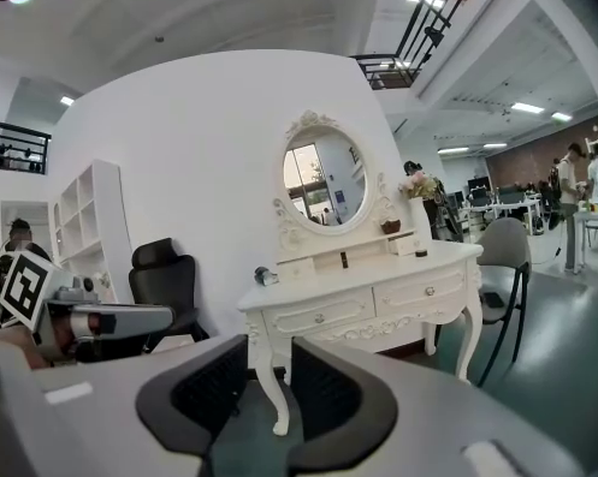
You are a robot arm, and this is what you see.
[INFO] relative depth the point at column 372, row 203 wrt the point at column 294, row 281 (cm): 21
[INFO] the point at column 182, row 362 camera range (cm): 5
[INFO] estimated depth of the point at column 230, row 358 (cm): 8
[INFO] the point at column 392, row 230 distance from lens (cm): 87
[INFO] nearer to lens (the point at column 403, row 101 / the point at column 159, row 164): point at column 159, row 164
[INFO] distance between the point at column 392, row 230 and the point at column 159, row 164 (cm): 155
